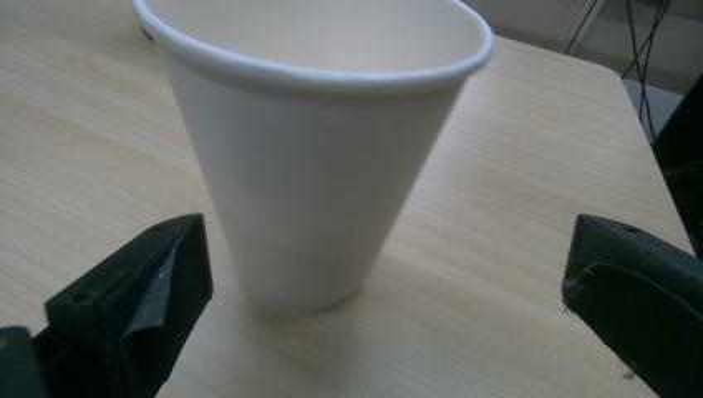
Depth of the point at [345, 334] from the viewer?
14.3 cm.
Let me know the depth of the point at [111, 80].
25.8 cm.
What's the length of the vector from the point at [675, 113] to the point at [111, 80]?
141.6 cm.
between the point at [675, 113] and the point at [609, 186] which is further from camera
The point at [675, 113].
What's the front-to-back distance from the point at [261, 345] to the point at [161, 131], relative to the camera?
8.6 cm.
how about the point at [539, 165], is it farther than 18 cm from the camera
(yes/no)
Yes.
Checking: how far is the point at [345, 334] from the point at [609, 186]?
20.5 cm.
